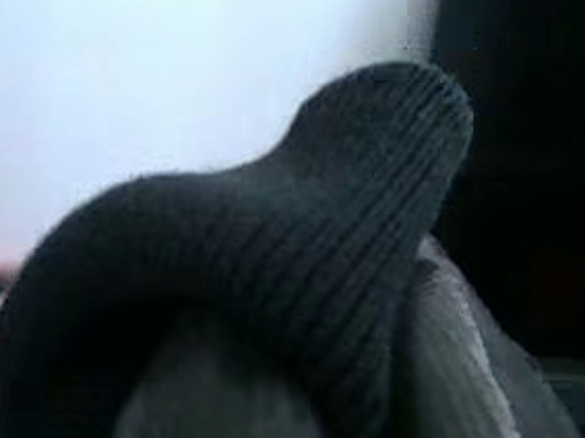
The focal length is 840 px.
1. Give the depth of the spot at (75, 432) relative to the camera.
Around 7.8 centimetres.
2. Length of the straight line joining the spot at (40, 306) and the spot at (46, 300)?
Around 0.1 centimetres.
3. Estimate how far the spot at (75, 432) lies from the spot at (44, 348) in the physical scene.
Around 0.9 centimetres.
4. The spot at (199, 224) — depth?
Around 6.7 centimetres.
5. Checking: how far is the spot at (46, 300) from my camera right now?
Around 7.4 centimetres.
6. How much distance separates the camera from the spot at (302, 383)?
Around 6.2 centimetres.
